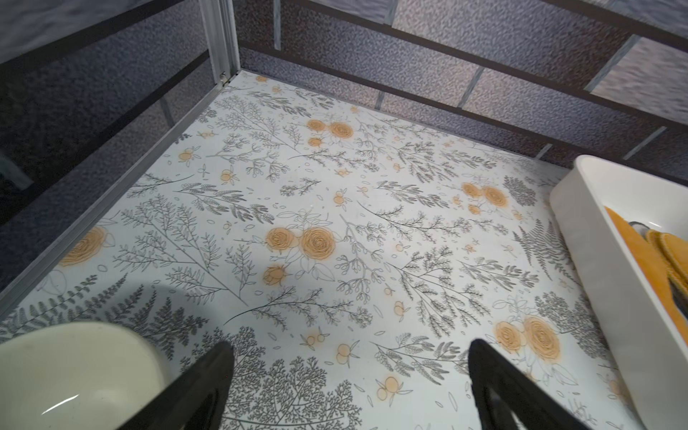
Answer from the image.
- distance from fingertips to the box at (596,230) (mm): 364
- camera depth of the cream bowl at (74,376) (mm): 143
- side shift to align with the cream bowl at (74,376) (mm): 162 left
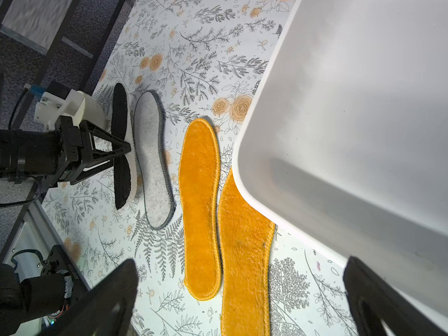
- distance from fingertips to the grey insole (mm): 319
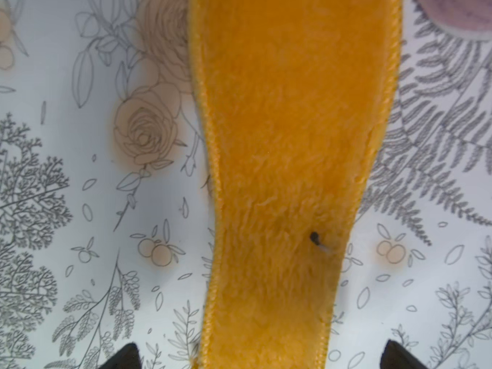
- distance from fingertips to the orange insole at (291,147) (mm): 78
